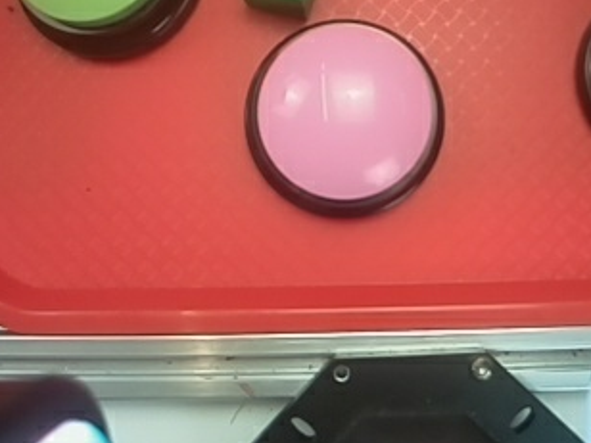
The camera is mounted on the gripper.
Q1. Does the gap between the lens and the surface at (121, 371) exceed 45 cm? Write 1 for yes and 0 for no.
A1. 0

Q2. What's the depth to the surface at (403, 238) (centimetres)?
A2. 28.0

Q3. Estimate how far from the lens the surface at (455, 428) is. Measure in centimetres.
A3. 24.0

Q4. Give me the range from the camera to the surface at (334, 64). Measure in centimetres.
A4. 25.0

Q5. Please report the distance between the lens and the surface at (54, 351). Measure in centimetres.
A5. 29.2

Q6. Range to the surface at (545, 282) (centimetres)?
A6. 27.4

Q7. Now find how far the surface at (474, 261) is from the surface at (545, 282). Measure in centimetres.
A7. 3.3

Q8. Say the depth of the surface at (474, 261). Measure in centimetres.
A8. 27.8

